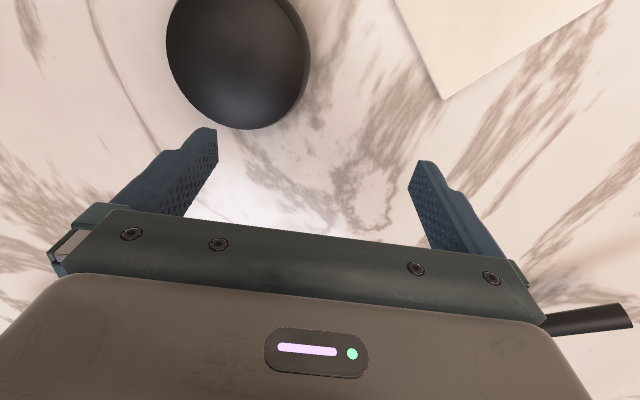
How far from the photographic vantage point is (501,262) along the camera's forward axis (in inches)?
3.19

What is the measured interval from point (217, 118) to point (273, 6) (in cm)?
7.3

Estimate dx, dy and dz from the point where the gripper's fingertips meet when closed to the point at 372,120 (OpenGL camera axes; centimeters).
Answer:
(4.0, 3.7, -5.0)

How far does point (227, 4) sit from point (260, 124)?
0.216 feet

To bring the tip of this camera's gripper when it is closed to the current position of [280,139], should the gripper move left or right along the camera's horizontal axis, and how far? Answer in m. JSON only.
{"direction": "left", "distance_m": 0.029}

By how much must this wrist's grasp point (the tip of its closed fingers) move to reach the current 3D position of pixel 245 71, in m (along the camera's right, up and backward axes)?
(-0.041, 0.051, -0.001)

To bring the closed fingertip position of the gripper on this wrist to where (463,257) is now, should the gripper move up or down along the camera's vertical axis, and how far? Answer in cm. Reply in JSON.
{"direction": "down", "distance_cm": 3.9}

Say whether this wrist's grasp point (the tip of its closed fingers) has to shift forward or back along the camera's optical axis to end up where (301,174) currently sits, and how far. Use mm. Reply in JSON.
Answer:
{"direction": "forward", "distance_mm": 79}

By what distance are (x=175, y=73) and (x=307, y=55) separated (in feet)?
0.261

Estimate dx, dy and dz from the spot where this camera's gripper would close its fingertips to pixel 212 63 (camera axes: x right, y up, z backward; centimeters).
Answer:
(-5.9, 5.4, 0.1)

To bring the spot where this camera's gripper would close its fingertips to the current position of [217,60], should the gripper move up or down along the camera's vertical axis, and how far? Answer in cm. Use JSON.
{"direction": "up", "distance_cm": 5.5}

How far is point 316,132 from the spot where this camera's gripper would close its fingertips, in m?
0.064

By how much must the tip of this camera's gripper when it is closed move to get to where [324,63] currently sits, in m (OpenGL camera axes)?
(0.004, 0.068, -0.028)

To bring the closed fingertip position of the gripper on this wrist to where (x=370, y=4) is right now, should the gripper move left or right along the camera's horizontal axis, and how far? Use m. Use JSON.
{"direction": "right", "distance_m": 0.032}

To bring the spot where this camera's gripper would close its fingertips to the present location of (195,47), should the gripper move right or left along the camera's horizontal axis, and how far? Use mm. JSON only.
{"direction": "left", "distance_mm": 67}

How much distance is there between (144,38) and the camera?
0.185 meters

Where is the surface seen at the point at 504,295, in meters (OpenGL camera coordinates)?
(0.046, -0.024, -0.071)

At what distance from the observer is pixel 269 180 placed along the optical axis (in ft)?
0.805

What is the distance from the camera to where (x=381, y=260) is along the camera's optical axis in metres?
0.075

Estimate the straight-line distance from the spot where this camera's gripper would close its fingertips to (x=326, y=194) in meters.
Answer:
0.092
